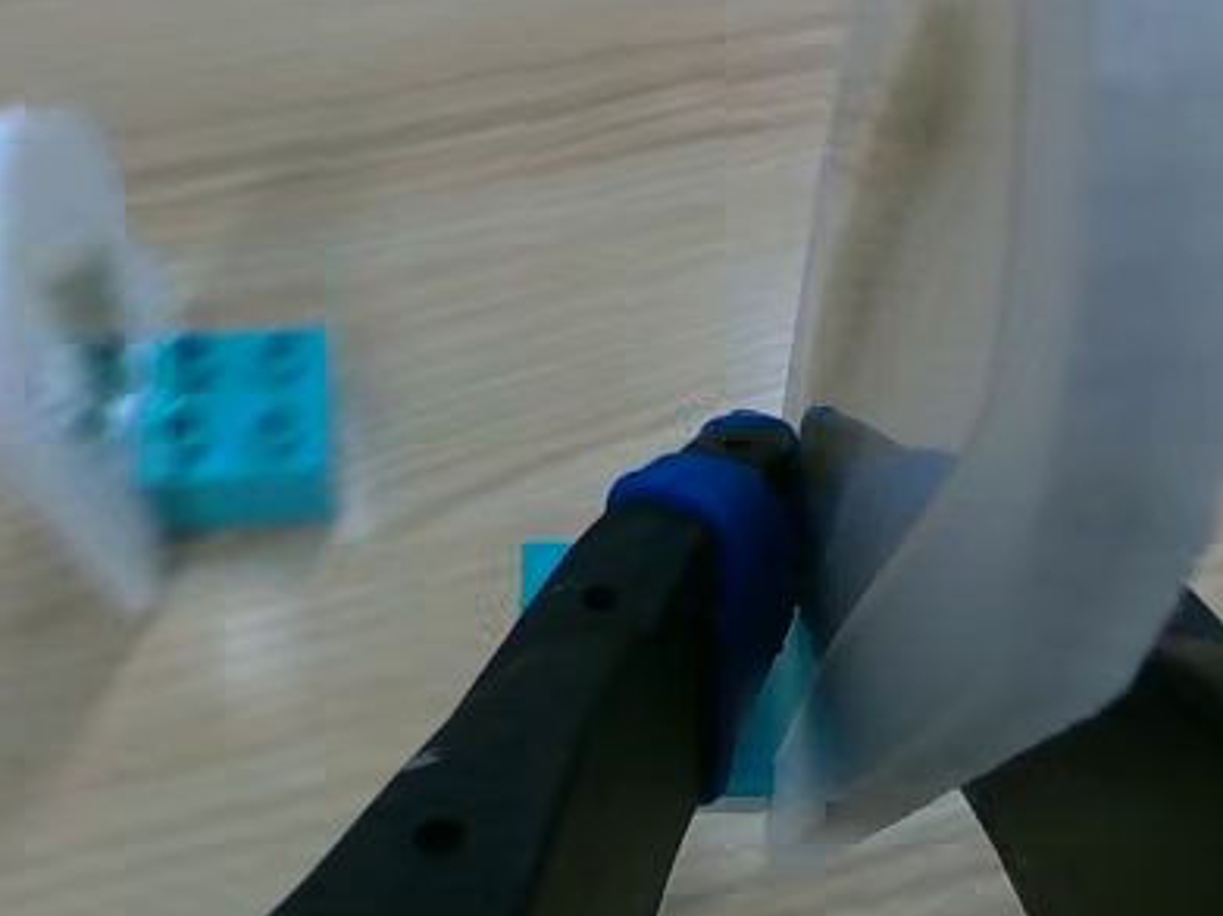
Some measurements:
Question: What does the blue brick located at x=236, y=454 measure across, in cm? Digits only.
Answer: 3.5

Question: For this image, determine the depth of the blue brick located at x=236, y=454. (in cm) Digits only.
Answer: 22.8

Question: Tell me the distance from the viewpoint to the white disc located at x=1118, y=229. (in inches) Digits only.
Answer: 2.0

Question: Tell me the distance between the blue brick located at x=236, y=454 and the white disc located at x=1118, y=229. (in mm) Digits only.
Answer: 207

